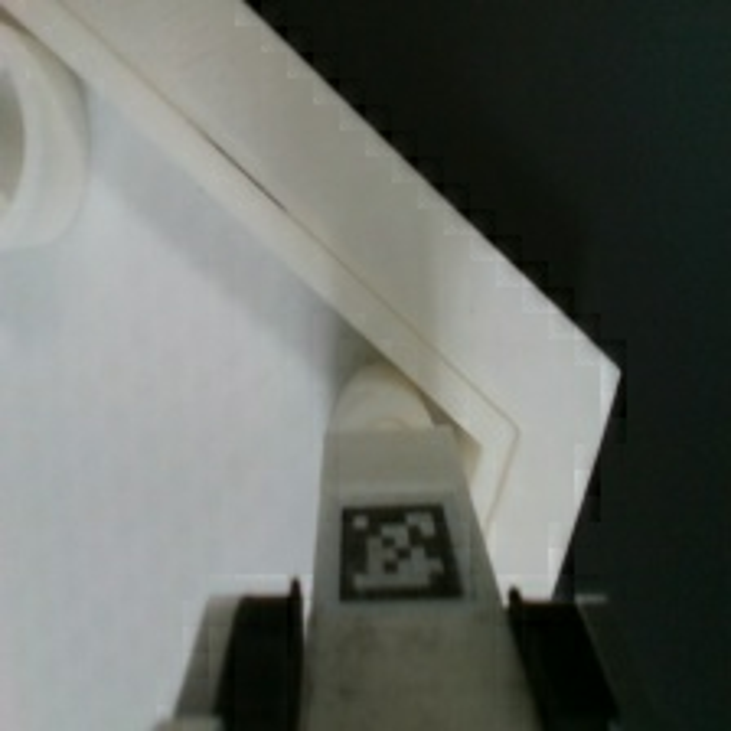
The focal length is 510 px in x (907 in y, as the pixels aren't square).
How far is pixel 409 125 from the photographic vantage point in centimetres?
15.6

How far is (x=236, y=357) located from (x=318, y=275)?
4.0 centimetres

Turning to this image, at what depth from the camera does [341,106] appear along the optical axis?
0.126 metres

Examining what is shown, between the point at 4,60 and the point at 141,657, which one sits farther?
the point at 141,657

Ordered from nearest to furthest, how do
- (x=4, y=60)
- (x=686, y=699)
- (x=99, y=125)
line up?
(x=4, y=60) → (x=99, y=125) → (x=686, y=699)

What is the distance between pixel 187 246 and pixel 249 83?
0.043 m

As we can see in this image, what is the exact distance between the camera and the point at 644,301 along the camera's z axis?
0.164 metres

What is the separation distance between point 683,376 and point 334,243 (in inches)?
4.64

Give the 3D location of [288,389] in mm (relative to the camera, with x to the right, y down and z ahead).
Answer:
(-25, 5, 160)

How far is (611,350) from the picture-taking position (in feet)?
0.542

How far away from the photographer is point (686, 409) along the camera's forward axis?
0.551 feet

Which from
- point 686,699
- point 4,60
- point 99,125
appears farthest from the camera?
point 686,699

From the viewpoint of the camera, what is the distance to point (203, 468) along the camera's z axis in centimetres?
16.0

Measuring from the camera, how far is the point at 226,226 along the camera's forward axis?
6.08 inches

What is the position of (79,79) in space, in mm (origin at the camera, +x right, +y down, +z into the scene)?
(-82, -44, 146)

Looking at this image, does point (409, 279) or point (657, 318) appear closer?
point (409, 279)

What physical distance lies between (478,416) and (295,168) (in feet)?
0.194

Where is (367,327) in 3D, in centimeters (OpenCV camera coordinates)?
(-0.1, -0.5, 13.3)

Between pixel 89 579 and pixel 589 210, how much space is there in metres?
0.169

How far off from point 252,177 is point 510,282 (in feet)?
0.219

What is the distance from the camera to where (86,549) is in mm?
161

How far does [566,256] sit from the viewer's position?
0.531ft
